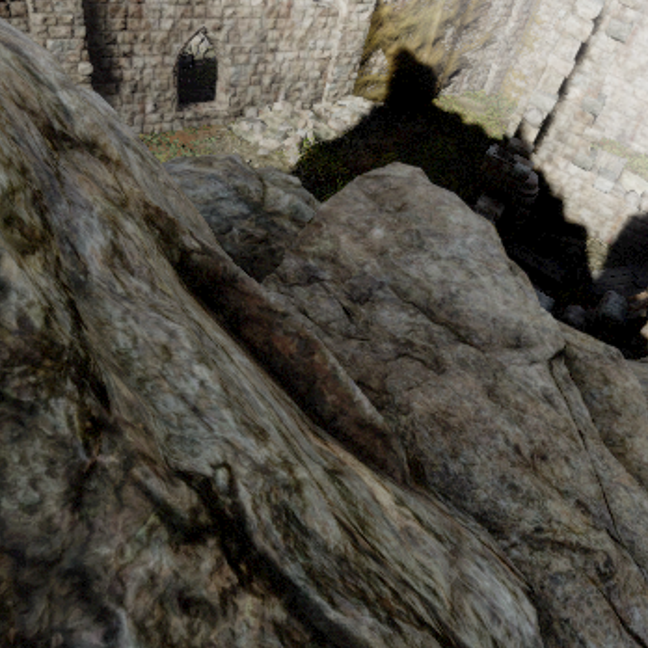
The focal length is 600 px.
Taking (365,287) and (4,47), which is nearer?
(4,47)

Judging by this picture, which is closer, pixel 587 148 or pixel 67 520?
pixel 67 520

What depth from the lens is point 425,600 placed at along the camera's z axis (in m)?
2.07

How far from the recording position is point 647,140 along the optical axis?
26586 millimetres

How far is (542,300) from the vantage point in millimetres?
13044

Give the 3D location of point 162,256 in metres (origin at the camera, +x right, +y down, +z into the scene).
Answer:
(-0.75, -0.34, 3.02)

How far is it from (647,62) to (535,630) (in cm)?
2908

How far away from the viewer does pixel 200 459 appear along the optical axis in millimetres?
1710

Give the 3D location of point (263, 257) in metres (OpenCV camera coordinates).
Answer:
(-0.61, -0.74, 6.62)

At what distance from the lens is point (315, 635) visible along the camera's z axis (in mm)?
1524

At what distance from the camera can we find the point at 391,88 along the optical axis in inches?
1009

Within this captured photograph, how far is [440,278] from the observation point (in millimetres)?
4691

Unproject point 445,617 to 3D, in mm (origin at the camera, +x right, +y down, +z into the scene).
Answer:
(442, 1029, 2114)

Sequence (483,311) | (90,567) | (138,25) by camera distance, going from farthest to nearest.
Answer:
1. (138,25)
2. (483,311)
3. (90,567)

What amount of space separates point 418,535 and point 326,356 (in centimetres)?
109

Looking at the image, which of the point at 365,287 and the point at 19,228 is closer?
the point at 19,228

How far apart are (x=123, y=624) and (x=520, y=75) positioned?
31.0m

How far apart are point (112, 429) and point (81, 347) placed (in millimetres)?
250

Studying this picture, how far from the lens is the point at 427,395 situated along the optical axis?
368 centimetres

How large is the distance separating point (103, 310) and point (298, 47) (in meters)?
22.5

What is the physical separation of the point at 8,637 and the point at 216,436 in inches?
27.6

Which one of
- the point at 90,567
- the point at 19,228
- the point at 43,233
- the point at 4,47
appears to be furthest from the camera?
the point at 4,47

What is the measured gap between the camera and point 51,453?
1419 millimetres
